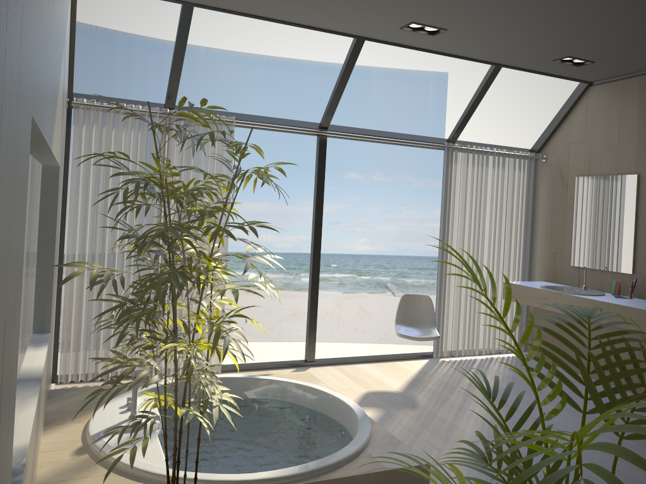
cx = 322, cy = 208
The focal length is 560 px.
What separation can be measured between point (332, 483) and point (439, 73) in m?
14.7

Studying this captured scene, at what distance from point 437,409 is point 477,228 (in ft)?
6.85

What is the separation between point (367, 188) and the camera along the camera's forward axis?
51.9 ft

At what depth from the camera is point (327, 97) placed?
15630mm

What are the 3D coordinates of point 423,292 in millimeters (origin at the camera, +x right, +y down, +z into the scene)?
(2875, 2391, 15959)

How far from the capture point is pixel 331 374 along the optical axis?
15.5 ft

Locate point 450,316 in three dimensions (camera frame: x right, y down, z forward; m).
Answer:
(1.24, 1.04, 5.42)

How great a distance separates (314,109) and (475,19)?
1188cm

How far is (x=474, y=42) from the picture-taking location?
14.2 feet

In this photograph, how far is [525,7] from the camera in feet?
11.7

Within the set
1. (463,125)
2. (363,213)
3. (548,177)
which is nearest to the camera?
(463,125)

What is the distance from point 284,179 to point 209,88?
3.13 meters

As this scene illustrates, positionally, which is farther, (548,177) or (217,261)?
(548,177)

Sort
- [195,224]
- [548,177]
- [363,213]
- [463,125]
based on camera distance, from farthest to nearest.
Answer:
[363,213] → [548,177] → [463,125] → [195,224]

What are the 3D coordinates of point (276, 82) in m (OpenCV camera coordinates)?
(-1.27, -3.47, 15.34)

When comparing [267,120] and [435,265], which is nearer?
[267,120]

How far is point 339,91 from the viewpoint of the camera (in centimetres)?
470

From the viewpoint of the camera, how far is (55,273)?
3620mm

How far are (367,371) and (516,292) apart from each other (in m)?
1.69

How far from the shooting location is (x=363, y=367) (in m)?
4.99

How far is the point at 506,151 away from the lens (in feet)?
18.6

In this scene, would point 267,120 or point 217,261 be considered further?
point 267,120

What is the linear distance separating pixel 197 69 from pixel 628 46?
476 inches
